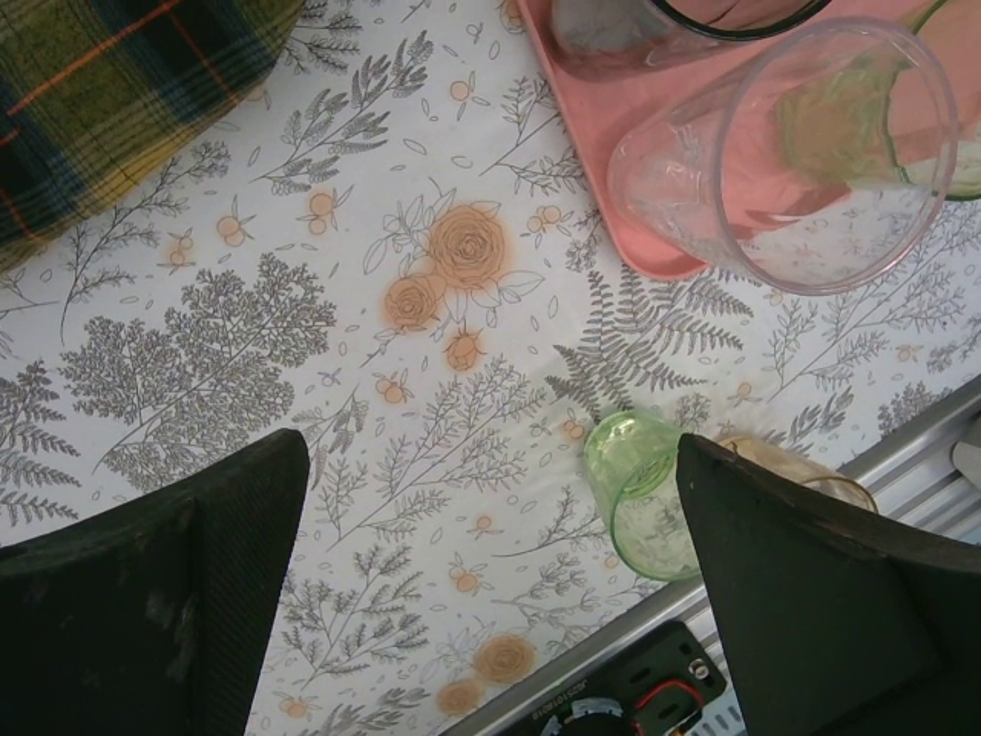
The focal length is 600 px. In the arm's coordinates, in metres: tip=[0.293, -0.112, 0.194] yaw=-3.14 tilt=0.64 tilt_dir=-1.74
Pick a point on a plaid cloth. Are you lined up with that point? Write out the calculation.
Plaid cloth: at (111, 83)
Where the gripper would land if lowered straight down: (450, 322)
Gap right in the image ≈ -0.143 m
Gap up in the image ≈ 0.111 m
Image right, in the arm's axes = (cos(yaw), sin(yaw)) = (cos(-3.14), sin(-3.14)) = (-1.000, -0.002)
Image up, in the arm's axes = (-sin(yaw), cos(yaw)) = (0.002, -1.000)
Move = gap right × image right + gap up × image up = -0.143 × (-1.000, -0.002) + 0.111 × (0.002, -1.000) = (0.143, -0.111) m
New position = tip + move = (0.293, -0.112) + (0.143, -0.111) = (0.436, -0.223) m
Length of the move = √(0.143² + (-0.111)²) = 0.181 m
Lined up (within 0.02 m)? 0.181 ≥ 0.02, so no
